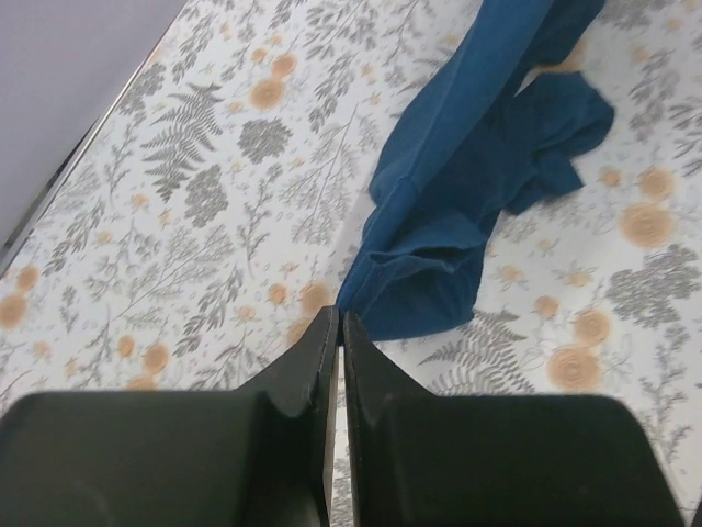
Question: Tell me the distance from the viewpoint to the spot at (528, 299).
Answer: Approximately 0.384 metres.

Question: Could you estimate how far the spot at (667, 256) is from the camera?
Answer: Maybe 0.370 metres.

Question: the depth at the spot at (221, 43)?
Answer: It's roughly 0.532 metres from the lens.

